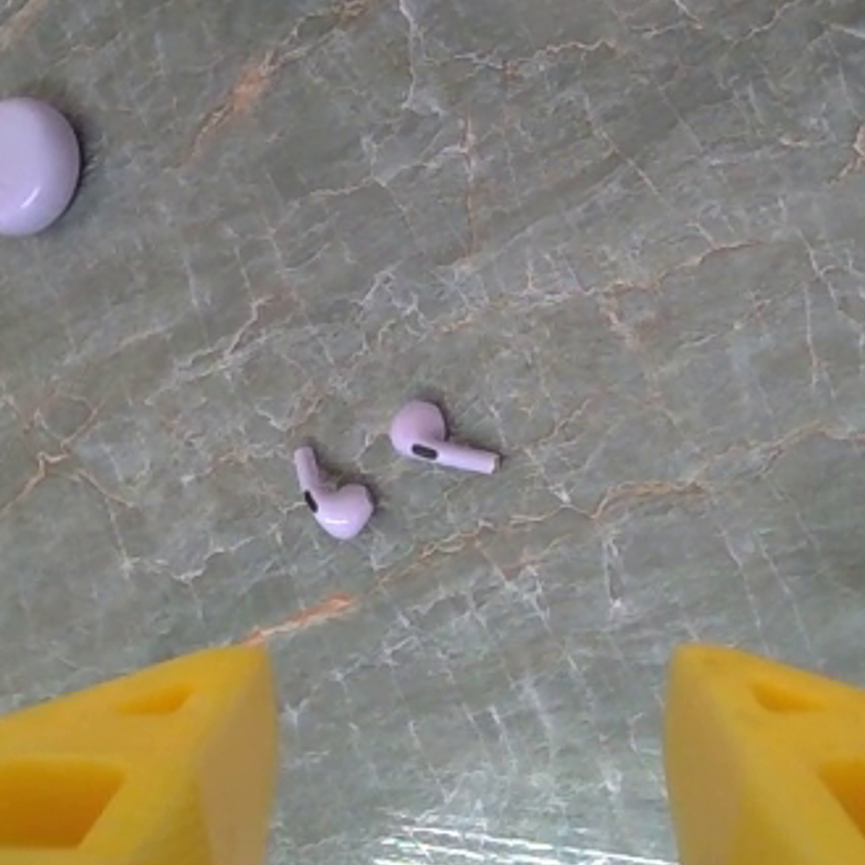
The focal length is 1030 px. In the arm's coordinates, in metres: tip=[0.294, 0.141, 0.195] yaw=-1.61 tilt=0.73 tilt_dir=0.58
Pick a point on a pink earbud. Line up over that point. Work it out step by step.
Pink earbud: at (416, 429)
Where the gripper would land: (807, 523)
Error right in the image ≈ -0.103 m
Error up in the image ≈ 0.023 m
Image right, in the arm's axes = (cos(yaw), sin(yaw)) = (cos(-1.61), sin(-1.61)) = (-0.039, -0.999)
Image up, in the arm's axes = (-sin(yaw), cos(yaw)) = (0.999, -0.039)
Move = error right * image right + error up * image up = -0.103 * (-0.039, -0.999) + 0.023 * (0.999, -0.039) = (0.027, 0.102) m
Target = tip + move = (0.294, 0.141) + (0.027, 0.102) = (0.321, 0.243) m
Distance to move = sqrt(0.027^2 + 0.102^2) = 0.106 m
Lined up before moving (within 0.02 m)? 0.106 >= 0.02, so no
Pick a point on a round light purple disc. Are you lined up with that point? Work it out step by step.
Round light purple disc: at (19, 161)
Where the gripper would land: (807, 523)
Error right in the image ≈ -0.254 m
Error up in the image ≈ 0.116 m
Image right, in the arm's axes = (cos(yaw), sin(yaw)) = (cos(-1.61), sin(-1.61)) = (-0.039, -0.999)
Image up, in the arm's axes = (-sin(yaw), cos(yaw)) = (0.999, -0.039)
Move = error right * image right + error up * image up = -0.254 * (-0.039, -0.999) + 0.116 * (0.999, -0.039) = (0.126, 0.249) m
Target = tip + move = (0.294, 0.141) + (0.126, 0.249) = (0.420, 0.390) m
Distance to move = sqrt(0.126^2 + 0.249^2) = 0.279 m
Lined up (within 0.02 m)? 0.279 >= 0.02, so no
